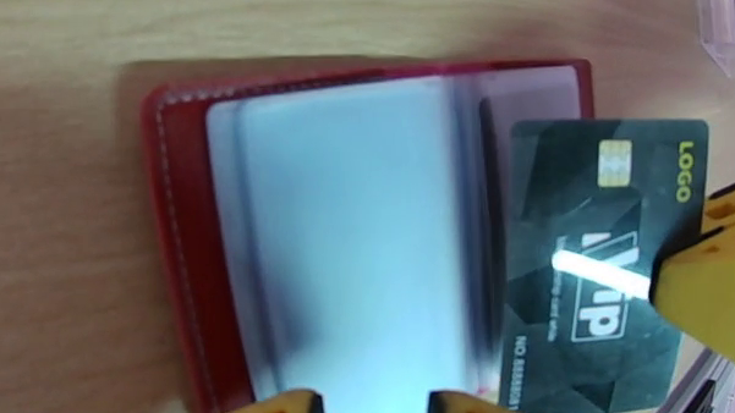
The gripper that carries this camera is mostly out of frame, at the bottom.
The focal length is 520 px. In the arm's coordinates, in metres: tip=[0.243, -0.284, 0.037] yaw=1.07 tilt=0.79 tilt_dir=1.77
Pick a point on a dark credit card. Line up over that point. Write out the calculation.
Dark credit card: pixel (596, 265)
Going straight down, the gripper lands at: (320, 374)
Error right in the picture: about 0.063 m
Error up in the picture: about 0.021 m
Picture right, in the arm's axes = (cos(yaw), sin(yaw)) = (cos(1.07), sin(1.07)) = (0.480, 0.877)
Picture up, in the arm's axes = (-sin(yaw), cos(yaw)) = (-0.877, 0.480)
Move = error right * picture right + error up * picture up = 0.063 * (0.480, 0.877) + 0.021 * (-0.877, 0.480) = (0.012, 0.065) m
Target = tip + move = (0.243, -0.284) + (0.012, 0.065) = (0.255, -0.219) m
Distance to move = sqrt(0.012^2 + 0.065^2) = 0.066 m
Already lined up (within 0.02 m)? 0.066 >= 0.02, so no
